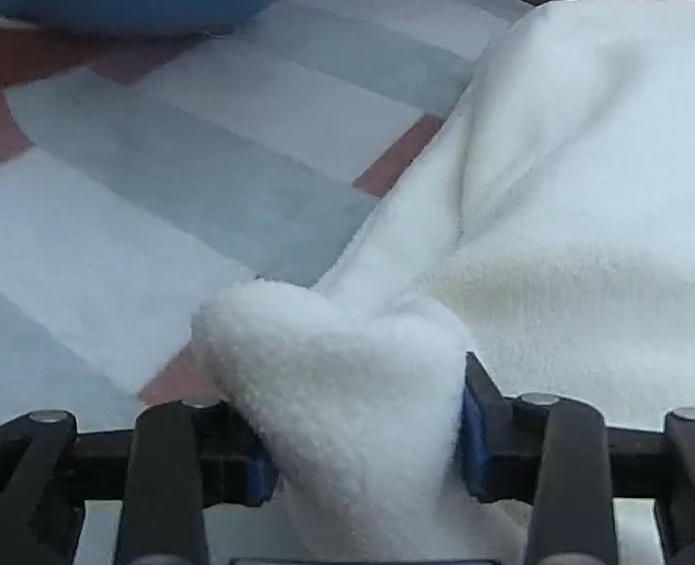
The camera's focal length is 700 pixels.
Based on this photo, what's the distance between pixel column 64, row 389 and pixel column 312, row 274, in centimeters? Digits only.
9.9
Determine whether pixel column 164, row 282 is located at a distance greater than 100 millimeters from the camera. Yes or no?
yes
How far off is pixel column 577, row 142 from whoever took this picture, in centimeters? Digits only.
20.3
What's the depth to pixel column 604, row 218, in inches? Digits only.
7.0
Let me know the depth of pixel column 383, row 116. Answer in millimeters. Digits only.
337
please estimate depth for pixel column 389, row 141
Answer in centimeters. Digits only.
32.4
